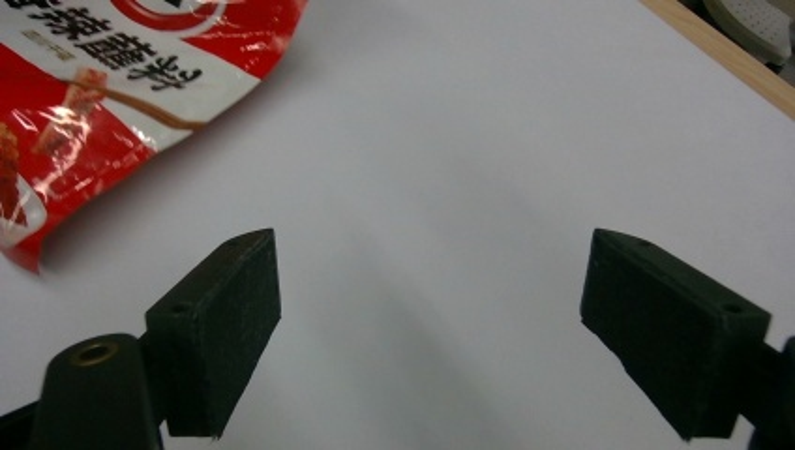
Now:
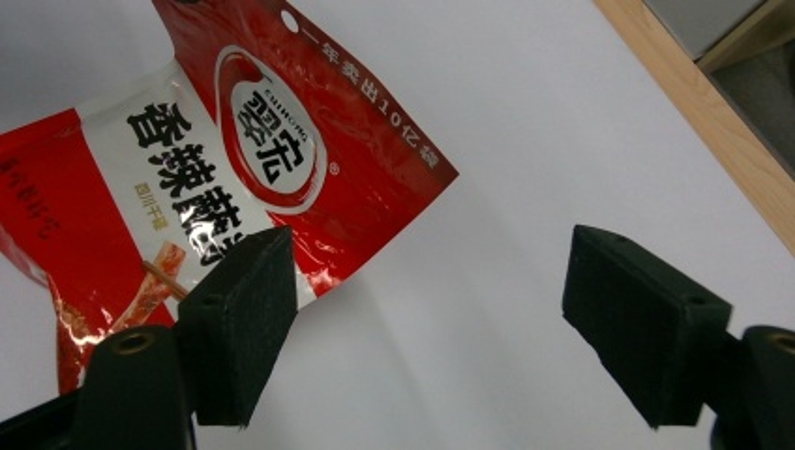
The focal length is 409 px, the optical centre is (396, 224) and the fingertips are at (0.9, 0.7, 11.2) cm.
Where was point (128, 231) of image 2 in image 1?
[33, 64]
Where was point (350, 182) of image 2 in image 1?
out of view
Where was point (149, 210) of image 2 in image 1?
[47, 48]
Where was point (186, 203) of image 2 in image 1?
[90, 44]
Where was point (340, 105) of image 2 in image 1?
out of view
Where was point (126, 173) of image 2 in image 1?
[7, 24]
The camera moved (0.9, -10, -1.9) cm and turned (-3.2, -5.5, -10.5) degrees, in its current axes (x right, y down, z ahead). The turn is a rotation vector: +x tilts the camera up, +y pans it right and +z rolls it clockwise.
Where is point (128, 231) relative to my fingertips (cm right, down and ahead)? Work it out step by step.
In image 1: (33, 64)
Lens distortion: small
With the camera's turn undone = (33, 64) rotated by (3.2, 5.5, 10.5) degrees = (124, -8)
Disparity in y = -8 - 231 = -239 px
Pixels from centre = -8 - 224 = -232 px
Depth = (focal length · move down - pixels from centre · move ahead) / disparity = (409 · (-10) - (-232) · (-1.9)) / (-239) = (-4090 - 440.8) / (-239) = -4530.8 / (-239) = 19.0 cm
Right of the camera ≈ -12.6 cm
Down from the camera ≈ 0.3 cm
From the fingertips = (right, down, depth) - fingertips = (-12.6, 0.3, 19.0) - (0.9, 0.7, 11.2) = (-13.5, -0.4, 7.8) cm
Between the fingers? no
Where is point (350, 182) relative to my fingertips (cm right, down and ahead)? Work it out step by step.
In image 1: out of view, so can't triangulate
Depth by eye ≈ 17.3 cm
Right of the camera = (x - centre x) · depth / focal length = (350 - 396) · 17.3 / 409 = -1.9 cm
Down from the camera = (y - centre y) · depth / focal length = (182 - 224) · 17.3 / 409 = -1.8 cm
From the fingertips = (right, down, depth) - fingertips = (-1.9, -1.8, 17.3) - (0.9, 0.7, 11.2) = (-2.8, -2.5, 6.1) cm
Between the fingers? no
